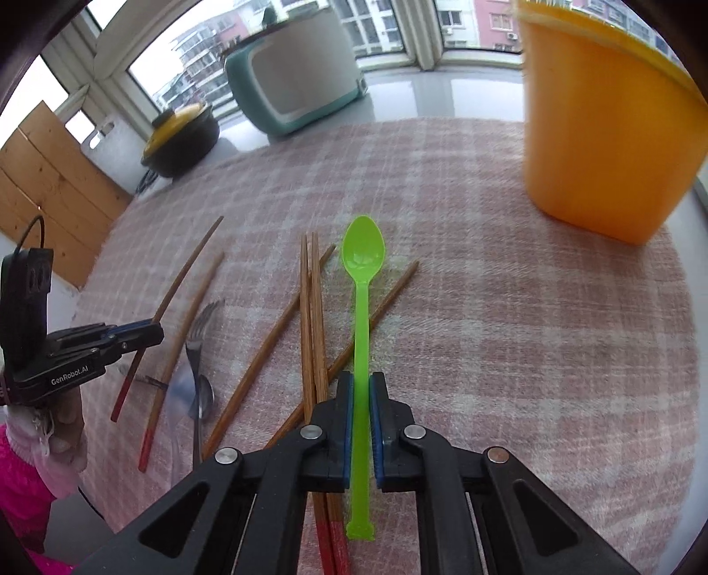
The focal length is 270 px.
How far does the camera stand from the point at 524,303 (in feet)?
0.43

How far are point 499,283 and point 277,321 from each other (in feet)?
0.46

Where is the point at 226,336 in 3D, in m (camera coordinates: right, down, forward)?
(-0.095, 0.021, 0.183)

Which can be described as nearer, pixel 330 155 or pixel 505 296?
pixel 505 296

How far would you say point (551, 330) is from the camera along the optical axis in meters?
0.12

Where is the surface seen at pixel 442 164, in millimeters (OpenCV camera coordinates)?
(70, -116, 192)

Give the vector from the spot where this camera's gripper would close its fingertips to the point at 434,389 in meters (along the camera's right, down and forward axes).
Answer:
(0.038, 0.005, 0.001)

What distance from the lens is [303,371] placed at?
0.15 meters

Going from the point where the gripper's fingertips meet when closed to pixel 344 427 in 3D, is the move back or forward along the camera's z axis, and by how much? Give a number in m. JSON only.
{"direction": "back", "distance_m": 0.048}

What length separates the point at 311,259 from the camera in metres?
0.18

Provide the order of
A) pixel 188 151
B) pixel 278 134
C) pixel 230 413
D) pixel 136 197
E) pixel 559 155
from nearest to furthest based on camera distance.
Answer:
pixel 559 155
pixel 230 413
pixel 278 134
pixel 188 151
pixel 136 197

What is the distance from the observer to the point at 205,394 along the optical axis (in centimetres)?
16.0

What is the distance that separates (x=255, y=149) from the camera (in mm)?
301

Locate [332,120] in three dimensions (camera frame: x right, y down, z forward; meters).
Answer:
(-0.029, -0.233, 0.279)

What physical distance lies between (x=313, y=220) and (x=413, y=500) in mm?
199

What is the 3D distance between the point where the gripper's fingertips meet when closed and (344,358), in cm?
2.3

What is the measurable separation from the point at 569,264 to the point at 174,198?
48.5 centimetres

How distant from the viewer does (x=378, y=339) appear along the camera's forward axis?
15.0 cm

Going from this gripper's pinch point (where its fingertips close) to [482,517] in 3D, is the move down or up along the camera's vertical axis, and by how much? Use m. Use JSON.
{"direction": "down", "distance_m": 0.020}

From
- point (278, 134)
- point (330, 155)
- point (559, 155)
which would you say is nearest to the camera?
point (559, 155)

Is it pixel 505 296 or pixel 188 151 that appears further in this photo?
pixel 188 151

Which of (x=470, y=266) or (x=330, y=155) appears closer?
(x=470, y=266)

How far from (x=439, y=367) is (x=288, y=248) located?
138mm

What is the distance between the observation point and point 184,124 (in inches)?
11.96

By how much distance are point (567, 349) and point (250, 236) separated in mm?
247

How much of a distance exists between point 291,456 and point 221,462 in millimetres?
20

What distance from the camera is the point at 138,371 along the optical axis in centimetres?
20.4
